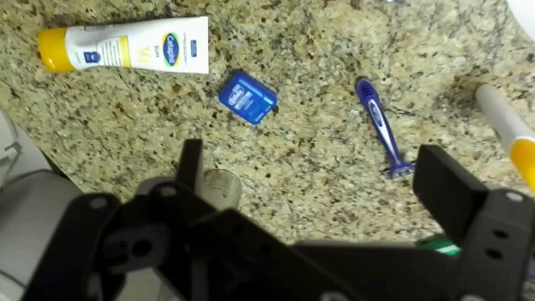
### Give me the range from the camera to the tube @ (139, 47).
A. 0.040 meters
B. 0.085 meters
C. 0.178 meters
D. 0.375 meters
D

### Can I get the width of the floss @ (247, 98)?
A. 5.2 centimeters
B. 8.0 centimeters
A

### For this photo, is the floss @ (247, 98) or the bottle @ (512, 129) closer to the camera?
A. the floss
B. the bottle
B

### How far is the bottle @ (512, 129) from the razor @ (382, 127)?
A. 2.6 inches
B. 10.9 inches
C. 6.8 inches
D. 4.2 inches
D

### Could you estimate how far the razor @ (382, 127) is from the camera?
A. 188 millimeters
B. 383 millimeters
B

